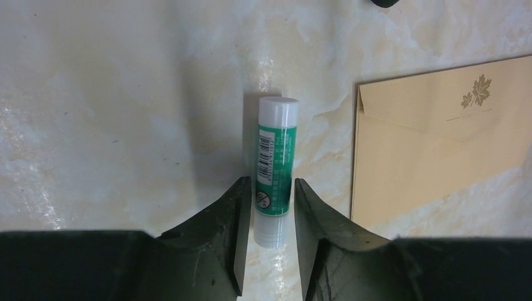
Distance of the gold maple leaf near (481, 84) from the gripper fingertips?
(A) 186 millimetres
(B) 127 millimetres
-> A
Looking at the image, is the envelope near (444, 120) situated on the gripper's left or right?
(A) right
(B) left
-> A
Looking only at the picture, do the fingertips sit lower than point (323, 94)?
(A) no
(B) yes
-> B
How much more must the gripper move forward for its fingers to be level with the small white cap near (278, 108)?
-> 15 millimetres
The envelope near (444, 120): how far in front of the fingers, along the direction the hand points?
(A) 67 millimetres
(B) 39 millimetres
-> A
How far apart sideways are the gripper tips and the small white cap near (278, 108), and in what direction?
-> 4 millimetres to the right
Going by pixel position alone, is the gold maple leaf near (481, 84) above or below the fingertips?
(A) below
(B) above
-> B
